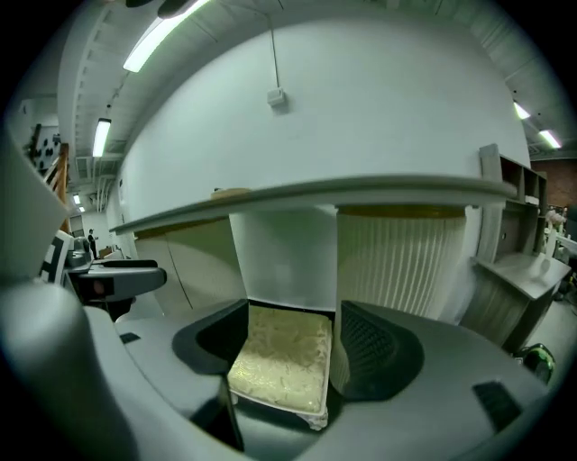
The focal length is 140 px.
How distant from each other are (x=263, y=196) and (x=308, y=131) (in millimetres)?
650

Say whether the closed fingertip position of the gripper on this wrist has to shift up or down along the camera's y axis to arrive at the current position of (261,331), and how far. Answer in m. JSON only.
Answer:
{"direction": "down", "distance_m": 0.203}

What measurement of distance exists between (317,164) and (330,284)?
0.641 m

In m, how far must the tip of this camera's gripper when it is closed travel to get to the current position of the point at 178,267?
0.405

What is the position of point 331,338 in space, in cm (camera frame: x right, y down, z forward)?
(10.8, 27.3, 29.5)

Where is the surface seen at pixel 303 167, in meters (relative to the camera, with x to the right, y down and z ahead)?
(0.068, -0.330, 0.637)

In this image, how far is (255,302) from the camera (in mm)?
921

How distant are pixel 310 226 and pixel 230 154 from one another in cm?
66.1

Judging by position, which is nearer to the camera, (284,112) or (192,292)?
(192,292)

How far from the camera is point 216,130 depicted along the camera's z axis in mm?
730

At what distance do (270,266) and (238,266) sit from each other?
24.3 cm

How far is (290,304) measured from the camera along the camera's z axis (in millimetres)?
839

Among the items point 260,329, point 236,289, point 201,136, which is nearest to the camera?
point 260,329

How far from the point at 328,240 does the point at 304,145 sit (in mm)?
496

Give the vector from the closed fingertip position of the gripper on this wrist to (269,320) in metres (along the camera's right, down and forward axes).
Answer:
(-0.051, 0.195, 0.237)

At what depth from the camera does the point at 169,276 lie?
31.8 cm

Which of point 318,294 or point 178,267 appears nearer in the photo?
point 178,267

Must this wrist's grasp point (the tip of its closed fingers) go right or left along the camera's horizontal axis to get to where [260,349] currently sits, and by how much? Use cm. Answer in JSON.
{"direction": "left", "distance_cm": 6.1}

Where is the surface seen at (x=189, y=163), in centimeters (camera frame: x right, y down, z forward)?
(-78.4, -54.9, 86.0)

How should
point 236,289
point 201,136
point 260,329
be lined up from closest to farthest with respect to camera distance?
point 260,329 → point 236,289 → point 201,136

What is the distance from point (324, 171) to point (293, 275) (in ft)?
1.913

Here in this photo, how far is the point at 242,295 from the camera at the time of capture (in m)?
0.611

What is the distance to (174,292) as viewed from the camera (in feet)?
1.069

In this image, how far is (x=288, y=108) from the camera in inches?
22.80

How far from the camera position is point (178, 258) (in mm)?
336

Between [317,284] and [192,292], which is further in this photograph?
[317,284]

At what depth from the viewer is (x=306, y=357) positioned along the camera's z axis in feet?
0.755
